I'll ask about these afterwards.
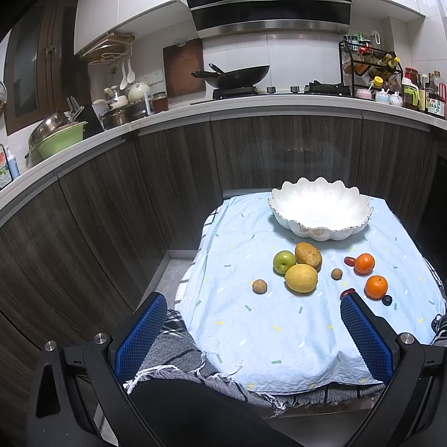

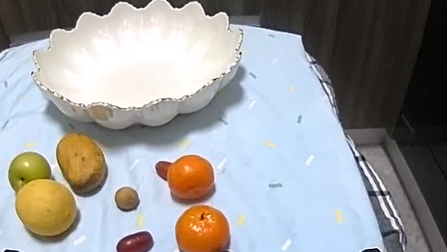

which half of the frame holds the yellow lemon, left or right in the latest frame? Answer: left
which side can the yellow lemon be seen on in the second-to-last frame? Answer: right
